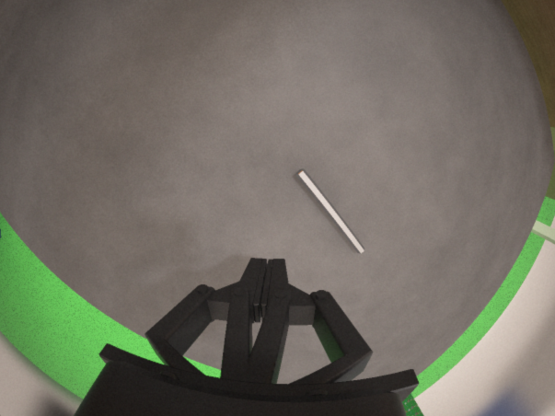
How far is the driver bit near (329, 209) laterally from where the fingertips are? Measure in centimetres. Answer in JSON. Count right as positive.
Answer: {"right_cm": 3.4}
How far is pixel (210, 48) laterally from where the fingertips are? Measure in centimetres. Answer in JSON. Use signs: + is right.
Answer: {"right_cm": -3.3}
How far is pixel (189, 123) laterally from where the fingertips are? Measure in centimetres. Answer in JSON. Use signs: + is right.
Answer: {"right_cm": -4.4}
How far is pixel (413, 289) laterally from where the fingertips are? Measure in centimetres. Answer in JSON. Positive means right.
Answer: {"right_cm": 13.2}
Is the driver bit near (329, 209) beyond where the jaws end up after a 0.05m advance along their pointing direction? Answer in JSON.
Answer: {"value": false}
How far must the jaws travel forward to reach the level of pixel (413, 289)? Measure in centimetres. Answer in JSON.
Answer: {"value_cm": 5.3}
